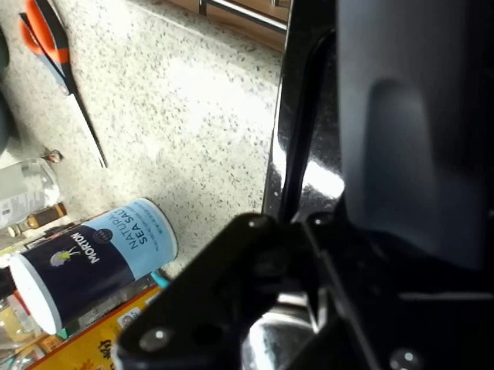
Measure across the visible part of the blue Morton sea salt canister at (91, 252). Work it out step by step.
True span: about 7.8 cm
Edges: (76, 226), (114, 293)
Apparent span = sqrt((114 - 76)^2 + (293 - 226)^2) = 77 px
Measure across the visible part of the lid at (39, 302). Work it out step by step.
True span: about 8.3 cm
Edges: (13, 255), (56, 332)
Apparent span = sqrt((56 - 13)^2 + (332 - 255)^2) = 88 px
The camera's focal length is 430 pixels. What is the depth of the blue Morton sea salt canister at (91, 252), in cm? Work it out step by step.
Distance from the camera = focal length * true span / apparent span = 430 * 7.8 / 77 = 43.6 cm
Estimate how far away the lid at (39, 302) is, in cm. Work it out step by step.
Distance from the camera = focal length * true span / apparent span = 430 * 8.3 / 88 = 40.6 cm
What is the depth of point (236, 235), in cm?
12.0
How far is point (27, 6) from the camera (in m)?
0.47
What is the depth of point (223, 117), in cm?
34.9
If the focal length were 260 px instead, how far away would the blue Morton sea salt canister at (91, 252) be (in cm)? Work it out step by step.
Distance from the camera = focal length * true span / apparent span = 260 * 7.8 / 77 = 26.3 cm
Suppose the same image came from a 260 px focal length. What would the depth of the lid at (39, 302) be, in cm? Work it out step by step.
Distance from the camera = focal length * true span / apparent span = 260 * 8.3 / 88 = 24.5 cm
